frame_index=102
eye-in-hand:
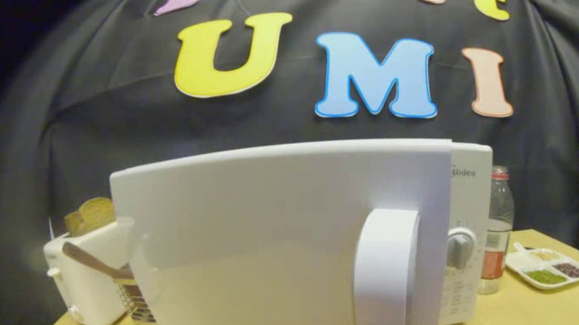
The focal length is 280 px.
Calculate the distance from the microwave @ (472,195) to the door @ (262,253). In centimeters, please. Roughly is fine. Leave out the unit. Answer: 23
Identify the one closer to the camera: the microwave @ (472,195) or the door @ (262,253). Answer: door
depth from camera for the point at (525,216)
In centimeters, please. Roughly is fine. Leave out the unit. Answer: 67
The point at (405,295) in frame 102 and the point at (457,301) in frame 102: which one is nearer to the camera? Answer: point at (405,295) in frame 102
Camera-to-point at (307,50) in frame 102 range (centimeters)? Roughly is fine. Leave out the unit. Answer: 77
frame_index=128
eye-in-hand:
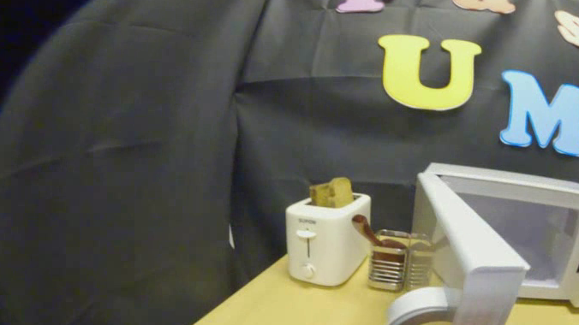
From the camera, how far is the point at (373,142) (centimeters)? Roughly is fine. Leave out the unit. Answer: 86
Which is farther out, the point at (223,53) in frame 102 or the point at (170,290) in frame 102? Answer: point at (223,53) in frame 102
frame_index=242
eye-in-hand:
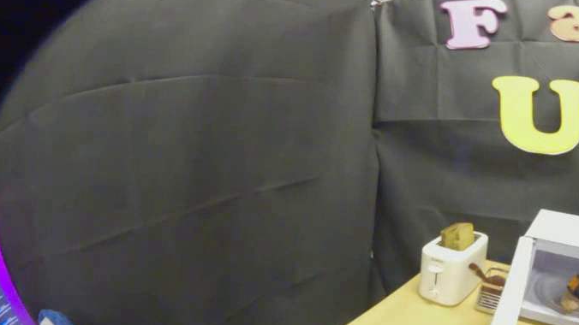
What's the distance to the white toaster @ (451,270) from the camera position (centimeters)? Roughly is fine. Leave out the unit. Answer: 53
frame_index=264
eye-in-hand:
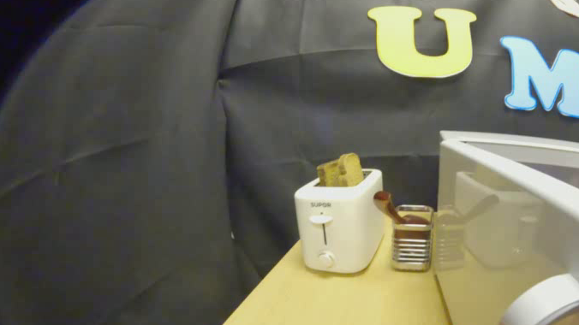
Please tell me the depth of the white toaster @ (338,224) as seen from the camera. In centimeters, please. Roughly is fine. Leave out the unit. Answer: 44
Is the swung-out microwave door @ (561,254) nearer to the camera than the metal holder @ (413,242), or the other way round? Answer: swung-out microwave door
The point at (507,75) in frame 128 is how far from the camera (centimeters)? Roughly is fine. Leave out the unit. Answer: 70
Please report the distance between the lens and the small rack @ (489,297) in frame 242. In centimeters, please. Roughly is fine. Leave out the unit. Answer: 47
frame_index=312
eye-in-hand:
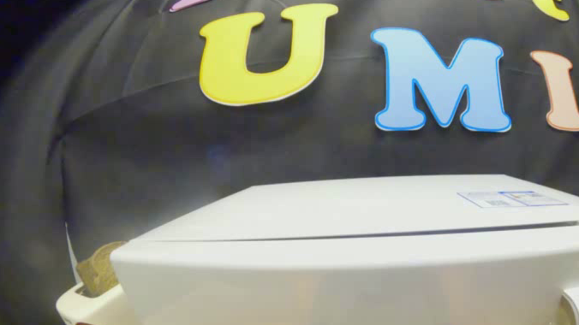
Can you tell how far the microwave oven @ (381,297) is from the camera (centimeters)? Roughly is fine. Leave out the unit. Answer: 11
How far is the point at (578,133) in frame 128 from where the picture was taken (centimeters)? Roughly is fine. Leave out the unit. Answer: 57
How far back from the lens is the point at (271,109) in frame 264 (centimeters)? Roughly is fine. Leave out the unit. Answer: 87
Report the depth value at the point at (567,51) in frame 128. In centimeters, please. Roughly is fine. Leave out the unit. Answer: 58
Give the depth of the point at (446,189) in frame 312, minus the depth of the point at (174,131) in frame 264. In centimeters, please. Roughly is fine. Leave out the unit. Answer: -46
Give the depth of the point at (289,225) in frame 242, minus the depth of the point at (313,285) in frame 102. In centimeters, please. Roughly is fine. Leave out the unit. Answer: 74
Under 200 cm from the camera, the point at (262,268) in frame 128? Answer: Yes
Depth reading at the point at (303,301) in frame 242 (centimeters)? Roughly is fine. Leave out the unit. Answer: 87
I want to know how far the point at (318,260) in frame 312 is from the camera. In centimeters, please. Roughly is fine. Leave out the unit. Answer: 12
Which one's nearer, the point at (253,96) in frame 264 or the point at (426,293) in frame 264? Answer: point at (426,293) in frame 264
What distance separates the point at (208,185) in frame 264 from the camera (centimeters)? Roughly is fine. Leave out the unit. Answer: 81
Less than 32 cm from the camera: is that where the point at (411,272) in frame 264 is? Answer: No
